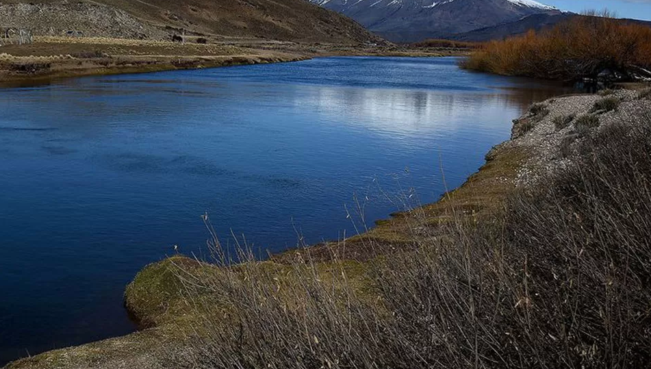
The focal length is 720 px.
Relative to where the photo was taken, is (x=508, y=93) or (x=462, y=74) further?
(x=462, y=74)

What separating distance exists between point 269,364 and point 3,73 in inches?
1934

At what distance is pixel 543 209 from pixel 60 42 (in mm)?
72968

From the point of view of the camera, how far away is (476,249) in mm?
6387

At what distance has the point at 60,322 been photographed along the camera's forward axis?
11.1 meters

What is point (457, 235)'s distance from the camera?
666cm

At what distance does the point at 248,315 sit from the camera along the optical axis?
523 centimetres

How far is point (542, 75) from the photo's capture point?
66.5 metres

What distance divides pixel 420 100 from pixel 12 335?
3881 cm

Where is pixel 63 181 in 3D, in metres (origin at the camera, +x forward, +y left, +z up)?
(20.30, 7.56, 0.08)

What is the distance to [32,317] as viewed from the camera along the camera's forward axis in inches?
443

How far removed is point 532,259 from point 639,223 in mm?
870

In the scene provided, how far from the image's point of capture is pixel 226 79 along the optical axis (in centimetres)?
6026

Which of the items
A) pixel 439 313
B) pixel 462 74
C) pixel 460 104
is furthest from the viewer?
pixel 462 74

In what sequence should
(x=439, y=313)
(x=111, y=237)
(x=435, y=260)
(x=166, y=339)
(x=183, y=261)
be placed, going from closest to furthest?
(x=439, y=313), (x=435, y=260), (x=166, y=339), (x=183, y=261), (x=111, y=237)

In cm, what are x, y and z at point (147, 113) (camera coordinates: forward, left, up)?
(3513, 878, 351)

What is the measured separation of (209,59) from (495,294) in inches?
2968

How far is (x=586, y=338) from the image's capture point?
4873 millimetres

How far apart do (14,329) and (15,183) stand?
10080 millimetres

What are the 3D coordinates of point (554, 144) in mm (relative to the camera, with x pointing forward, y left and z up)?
(24145, -7387, 1296)

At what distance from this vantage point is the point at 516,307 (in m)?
4.31

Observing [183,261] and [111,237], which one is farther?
[111,237]

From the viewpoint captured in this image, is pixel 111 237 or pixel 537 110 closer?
pixel 111 237
